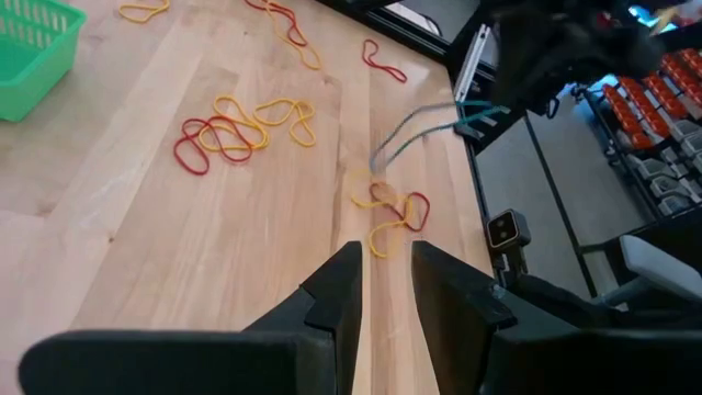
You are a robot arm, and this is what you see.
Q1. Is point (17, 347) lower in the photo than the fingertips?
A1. yes

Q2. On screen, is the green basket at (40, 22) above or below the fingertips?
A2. above

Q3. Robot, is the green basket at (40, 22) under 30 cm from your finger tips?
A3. no

